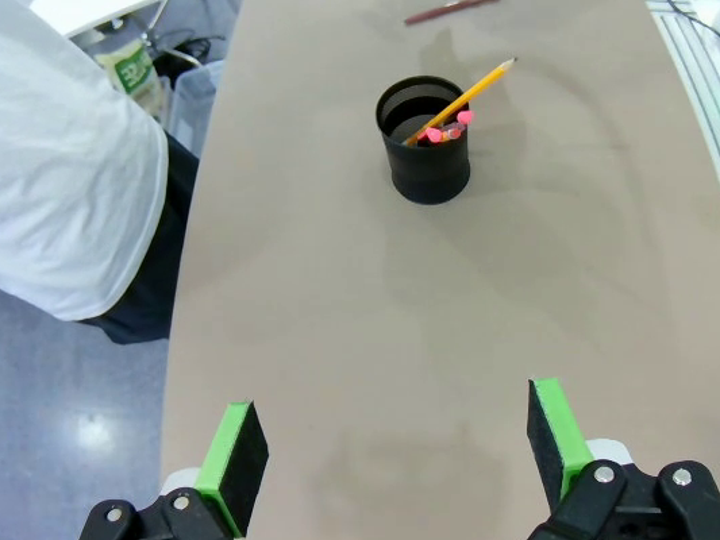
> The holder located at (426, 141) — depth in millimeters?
411
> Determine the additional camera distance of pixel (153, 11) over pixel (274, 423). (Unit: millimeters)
1780
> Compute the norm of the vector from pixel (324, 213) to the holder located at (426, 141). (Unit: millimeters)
148
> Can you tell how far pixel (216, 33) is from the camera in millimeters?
2085
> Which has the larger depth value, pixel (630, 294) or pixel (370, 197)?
pixel (370, 197)
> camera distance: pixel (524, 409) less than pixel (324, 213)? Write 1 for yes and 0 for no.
1
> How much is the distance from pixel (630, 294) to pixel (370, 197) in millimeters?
278
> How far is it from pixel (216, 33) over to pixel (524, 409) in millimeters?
2256
